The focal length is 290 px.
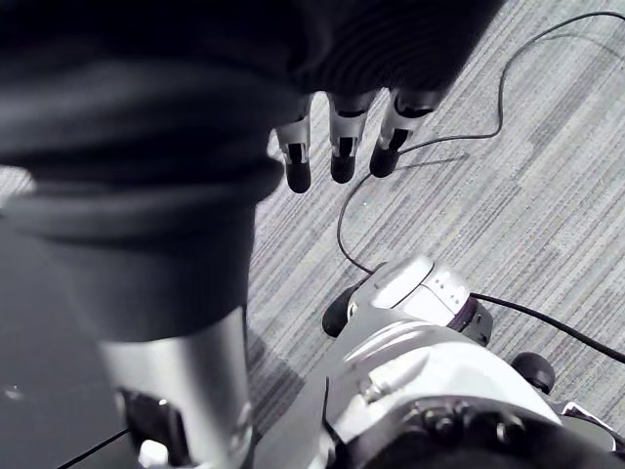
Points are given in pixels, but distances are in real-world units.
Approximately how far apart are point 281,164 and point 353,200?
22.08 inches

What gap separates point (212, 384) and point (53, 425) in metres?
0.277

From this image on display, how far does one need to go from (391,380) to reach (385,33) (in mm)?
114

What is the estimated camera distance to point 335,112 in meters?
0.142

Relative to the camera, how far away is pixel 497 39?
568 millimetres

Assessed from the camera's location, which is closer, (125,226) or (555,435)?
(125,226)

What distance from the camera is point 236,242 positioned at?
62mm

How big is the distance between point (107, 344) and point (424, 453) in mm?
90

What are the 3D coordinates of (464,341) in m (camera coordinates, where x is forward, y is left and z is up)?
(0.130, -0.071, -0.042)

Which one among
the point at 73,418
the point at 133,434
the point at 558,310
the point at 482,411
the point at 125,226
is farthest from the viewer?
the point at 558,310

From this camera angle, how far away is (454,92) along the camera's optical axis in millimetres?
580

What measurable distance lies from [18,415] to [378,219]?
55.8 cm

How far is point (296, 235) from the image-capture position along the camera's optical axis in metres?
0.640

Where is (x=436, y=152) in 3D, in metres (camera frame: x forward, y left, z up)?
(0.581, -0.259, 0.181)

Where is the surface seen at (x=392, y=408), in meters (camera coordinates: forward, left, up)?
(0.105, -0.031, -0.058)

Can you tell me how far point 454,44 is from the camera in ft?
0.220

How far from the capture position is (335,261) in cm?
61.3

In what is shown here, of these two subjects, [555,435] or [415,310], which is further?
[415,310]

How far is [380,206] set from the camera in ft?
1.967

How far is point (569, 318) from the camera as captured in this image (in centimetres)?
50.4

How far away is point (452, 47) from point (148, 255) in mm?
78

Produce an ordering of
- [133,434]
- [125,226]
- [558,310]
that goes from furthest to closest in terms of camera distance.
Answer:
1. [558,310]
2. [133,434]
3. [125,226]
